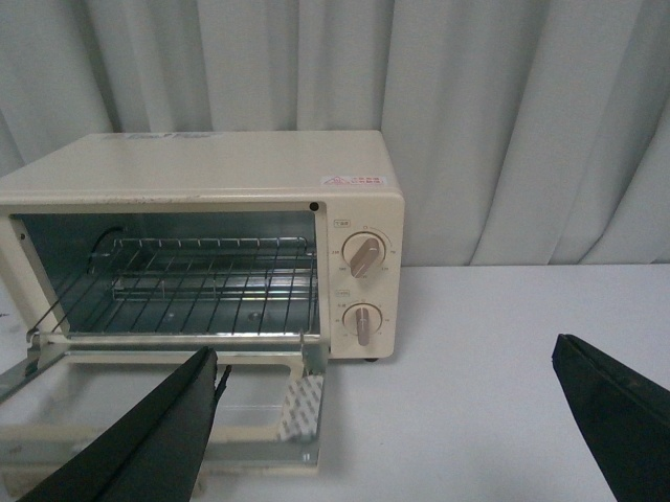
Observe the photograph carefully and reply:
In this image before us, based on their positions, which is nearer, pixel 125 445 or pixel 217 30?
pixel 125 445

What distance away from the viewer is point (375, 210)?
33.8 cm

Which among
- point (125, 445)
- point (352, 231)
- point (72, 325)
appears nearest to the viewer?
point (125, 445)

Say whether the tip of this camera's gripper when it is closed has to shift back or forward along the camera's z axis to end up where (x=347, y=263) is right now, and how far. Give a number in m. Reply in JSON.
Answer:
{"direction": "forward", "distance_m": 0.262}

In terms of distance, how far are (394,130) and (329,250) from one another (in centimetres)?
21.6

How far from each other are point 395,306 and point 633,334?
32.4 cm

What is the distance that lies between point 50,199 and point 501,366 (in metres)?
0.458

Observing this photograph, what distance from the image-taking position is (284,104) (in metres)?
0.490

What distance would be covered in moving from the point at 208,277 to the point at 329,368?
187 millimetres

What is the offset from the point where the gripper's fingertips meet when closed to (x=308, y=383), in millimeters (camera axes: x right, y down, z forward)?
(-32, 89, 264)

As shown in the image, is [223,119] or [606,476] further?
[223,119]

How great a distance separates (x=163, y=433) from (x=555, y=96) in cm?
51.2

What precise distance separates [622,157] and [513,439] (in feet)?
1.249

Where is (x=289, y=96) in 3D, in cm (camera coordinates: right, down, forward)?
(-5.4, -18.7, 48.7)

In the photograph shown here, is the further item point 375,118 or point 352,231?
point 375,118

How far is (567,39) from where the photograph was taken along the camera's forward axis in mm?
424

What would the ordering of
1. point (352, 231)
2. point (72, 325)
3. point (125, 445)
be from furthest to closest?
point (72, 325), point (352, 231), point (125, 445)

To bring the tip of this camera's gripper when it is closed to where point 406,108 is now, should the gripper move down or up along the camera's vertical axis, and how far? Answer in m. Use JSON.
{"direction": "up", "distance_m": 0.194}

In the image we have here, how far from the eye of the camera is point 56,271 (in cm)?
40.4

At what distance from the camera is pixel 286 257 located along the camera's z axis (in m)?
0.546

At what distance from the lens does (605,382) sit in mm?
82

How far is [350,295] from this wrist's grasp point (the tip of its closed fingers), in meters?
0.281

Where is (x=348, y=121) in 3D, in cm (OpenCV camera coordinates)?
(1.5, -16.2, 50.2)

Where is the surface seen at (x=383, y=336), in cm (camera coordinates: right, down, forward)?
(4.7, 7.9, 40.8)

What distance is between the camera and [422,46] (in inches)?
17.42

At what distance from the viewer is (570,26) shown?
41.7cm

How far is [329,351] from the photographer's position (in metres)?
0.421
